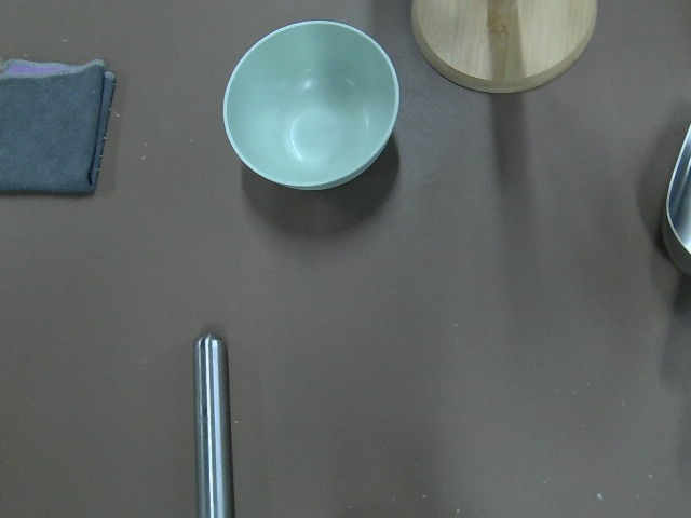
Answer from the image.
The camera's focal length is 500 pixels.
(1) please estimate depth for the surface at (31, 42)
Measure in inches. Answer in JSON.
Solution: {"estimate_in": 19.5}
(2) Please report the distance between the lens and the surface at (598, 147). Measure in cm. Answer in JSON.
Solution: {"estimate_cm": 38.9}
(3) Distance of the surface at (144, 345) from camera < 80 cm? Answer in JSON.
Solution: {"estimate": true}
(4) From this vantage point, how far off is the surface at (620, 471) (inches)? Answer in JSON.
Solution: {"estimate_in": 13.5}
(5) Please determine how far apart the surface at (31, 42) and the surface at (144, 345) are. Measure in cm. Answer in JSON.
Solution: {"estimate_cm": 33.3}
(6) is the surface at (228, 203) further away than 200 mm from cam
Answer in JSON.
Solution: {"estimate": true}
